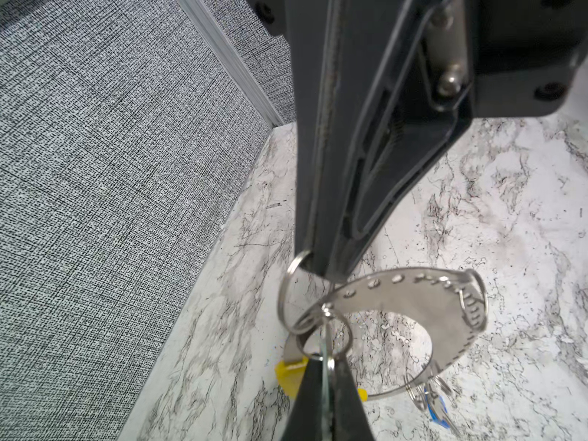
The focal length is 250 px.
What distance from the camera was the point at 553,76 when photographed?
64 millimetres

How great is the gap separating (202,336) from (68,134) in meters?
0.407

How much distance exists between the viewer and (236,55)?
0.718 m

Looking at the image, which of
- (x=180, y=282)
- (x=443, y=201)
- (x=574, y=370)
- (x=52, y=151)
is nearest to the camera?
(x=574, y=370)

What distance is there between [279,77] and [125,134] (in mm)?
412

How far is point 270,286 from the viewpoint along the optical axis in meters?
0.453

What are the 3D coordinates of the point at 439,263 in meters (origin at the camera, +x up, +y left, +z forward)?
(-0.053, -0.192, 0.303)

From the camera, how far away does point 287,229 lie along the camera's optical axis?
1.672 ft

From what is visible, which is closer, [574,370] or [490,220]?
[574,370]

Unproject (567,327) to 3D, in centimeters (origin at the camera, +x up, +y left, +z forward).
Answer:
(-9.5, -26.1, 20.3)

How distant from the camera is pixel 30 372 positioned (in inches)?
17.41

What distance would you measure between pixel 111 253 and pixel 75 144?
192 millimetres

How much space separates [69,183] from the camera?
491mm

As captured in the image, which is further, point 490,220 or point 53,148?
point 53,148

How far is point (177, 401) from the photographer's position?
0.441m

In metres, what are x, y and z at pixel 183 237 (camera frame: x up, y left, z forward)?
(-0.040, 0.255, 0.625)

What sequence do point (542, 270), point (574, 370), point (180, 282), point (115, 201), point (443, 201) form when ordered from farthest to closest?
point (180, 282) > point (115, 201) > point (443, 201) > point (542, 270) > point (574, 370)

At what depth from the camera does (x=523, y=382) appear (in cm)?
20.3

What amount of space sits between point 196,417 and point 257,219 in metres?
0.347

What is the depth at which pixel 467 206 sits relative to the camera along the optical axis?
319mm

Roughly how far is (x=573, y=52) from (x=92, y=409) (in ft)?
2.320

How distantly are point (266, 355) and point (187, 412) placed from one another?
162mm

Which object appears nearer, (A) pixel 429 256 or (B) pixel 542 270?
(B) pixel 542 270
